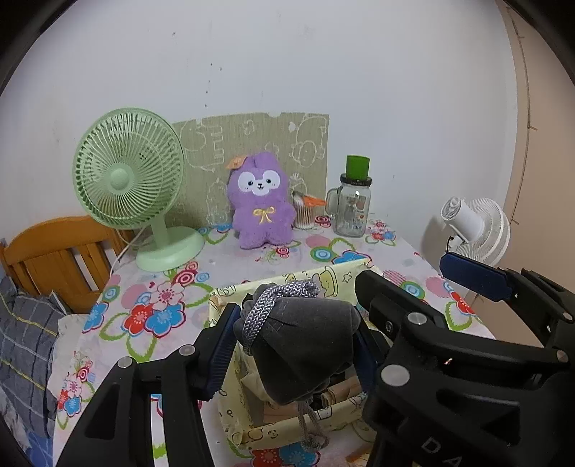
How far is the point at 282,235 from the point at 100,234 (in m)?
0.529

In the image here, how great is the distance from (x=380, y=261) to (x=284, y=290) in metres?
0.379

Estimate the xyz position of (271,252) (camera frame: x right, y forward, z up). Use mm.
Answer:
(-37, 465, -2)

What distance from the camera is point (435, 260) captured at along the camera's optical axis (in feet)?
2.827

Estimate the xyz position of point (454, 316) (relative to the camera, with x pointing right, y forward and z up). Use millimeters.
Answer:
(285, 291, -112)

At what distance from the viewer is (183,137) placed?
0.440 metres

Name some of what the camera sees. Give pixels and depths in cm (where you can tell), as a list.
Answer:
- grey drawstring pouch [302, 345]: 8.5 cm
- yellow cartoon-print fabric basket [230, 298]

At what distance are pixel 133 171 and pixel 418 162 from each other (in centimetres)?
76.4

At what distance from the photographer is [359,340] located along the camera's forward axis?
0.269 feet

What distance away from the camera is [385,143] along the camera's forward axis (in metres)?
0.547

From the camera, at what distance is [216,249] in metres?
0.476

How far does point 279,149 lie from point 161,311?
44.8 centimetres

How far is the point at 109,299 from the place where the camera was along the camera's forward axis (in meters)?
0.322

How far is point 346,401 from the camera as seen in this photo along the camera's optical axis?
123 mm

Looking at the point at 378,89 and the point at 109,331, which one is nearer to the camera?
the point at 109,331

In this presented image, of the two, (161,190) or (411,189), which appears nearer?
(161,190)

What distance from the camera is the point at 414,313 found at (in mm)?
65

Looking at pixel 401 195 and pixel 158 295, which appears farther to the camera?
pixel 401 195
